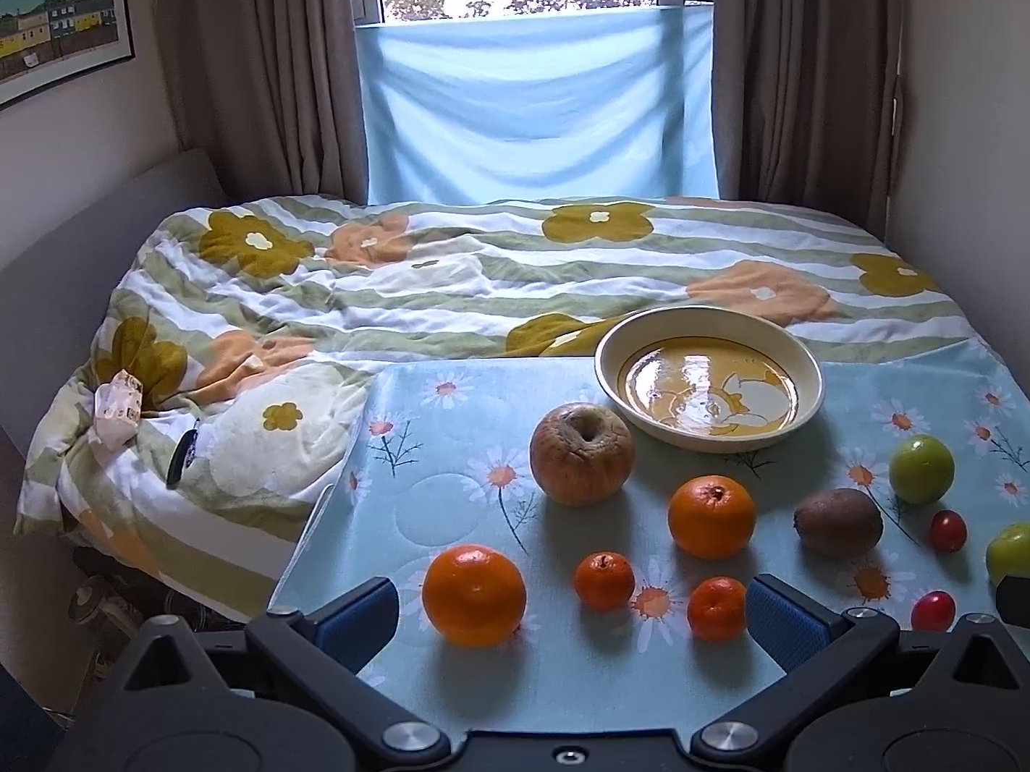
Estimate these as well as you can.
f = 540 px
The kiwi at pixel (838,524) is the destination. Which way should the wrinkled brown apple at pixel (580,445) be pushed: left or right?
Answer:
right
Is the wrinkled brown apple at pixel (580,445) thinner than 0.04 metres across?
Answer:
no
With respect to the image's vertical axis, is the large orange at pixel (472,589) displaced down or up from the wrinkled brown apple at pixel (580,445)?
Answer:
down
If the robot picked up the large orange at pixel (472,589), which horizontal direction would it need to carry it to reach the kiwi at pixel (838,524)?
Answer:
right
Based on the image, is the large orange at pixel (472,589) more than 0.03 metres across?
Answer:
yes
